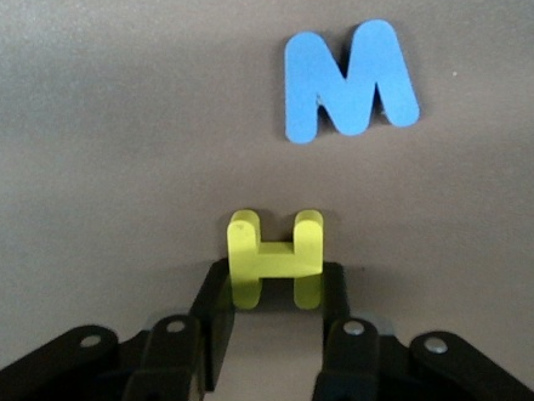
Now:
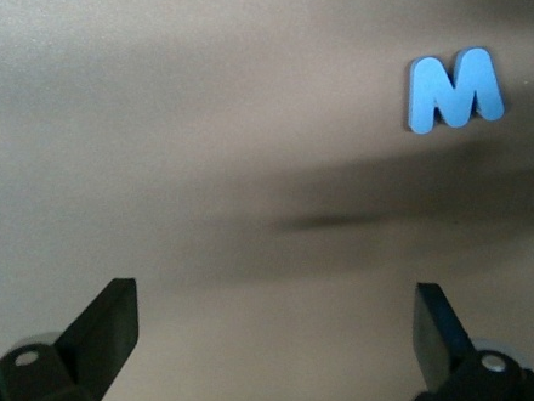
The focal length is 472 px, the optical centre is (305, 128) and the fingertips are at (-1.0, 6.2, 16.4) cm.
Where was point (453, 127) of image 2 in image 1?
[348, 135]
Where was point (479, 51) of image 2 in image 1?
[379, 24]
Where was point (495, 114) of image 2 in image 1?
[408, 118]
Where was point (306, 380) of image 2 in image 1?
out of view
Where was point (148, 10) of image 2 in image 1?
out of view
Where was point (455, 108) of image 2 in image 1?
[348, 108]
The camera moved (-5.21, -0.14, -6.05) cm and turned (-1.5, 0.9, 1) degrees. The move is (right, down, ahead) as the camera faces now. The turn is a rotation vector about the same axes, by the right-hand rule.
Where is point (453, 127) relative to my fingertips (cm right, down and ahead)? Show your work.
In image 1: (348, 135)
Lens distortion: small
Corrected for the turn = (348, 135) rotated by (1.5, -0.9, -1) degrees = (341, 122)
Parallax in x = 341 - 453 = -112 px
Pixels from centre = 341 - 305 = 36 px
Depth = (focal length * move right - pixels from centre * move ahead) / parallax = (472 * (-5.21) - 36 * (-6.05)) / (-112) = (-2459.12 - (-217.8)) / (-112) = -2241.32 / (-112) = 20.0 cm
Right of the camera = (x - centre x) * depth / focal length = (453 - 305) * 20.0 / 472 = 6.3 cm
Down from the camera = (y - centre y) * depth / focal length = (127 - 128) * 20.0 / 472 = 0.0 cm
From the fingertips = (right, down, depth) - fingertips = (6.3, 0.0, 20.0) - (-1.0, 6.2, 16.4) = (7.3, -6.2, 3.6) cm
Is that point where the fingertips would close? no
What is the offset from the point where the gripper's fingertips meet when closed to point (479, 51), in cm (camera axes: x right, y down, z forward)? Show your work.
In image 1: (379, 24)
Lens distortion: small
Corrected for the turn = (379, 24) rotated by (1.5, -0.9, -1) degrees = (370, 10)
Parallax in x = 370 - 479 = -109 px
Pixels from centre = 370 - 305 = 65 px
Depth = (focal length * move right - pixels from centre * move ahead) / parallax = (472 * (-5.21) - 65 * (-6.05)) / (-109) = (-2459.12 - (-393.25)) / (-109) = -2065.87 / (-109) = 19.0 cm
Right of the camera = (x - centre x) * depth / focal length = (479 - 305) * 19.0 / 472 = 7.0 cm
Down from the camera = (y - centre y) * depth / focal length = (51 - 128) * 19.0 / 472 = -3.1 cm
From the fingertips = (right, down, depth) - fingertips = (7.0, -3.1, 19.0) - (-1.0, 6.2, 16.4) = (8.0, -9.3, 2.6) cm
Is that point where the fingertips would close? no
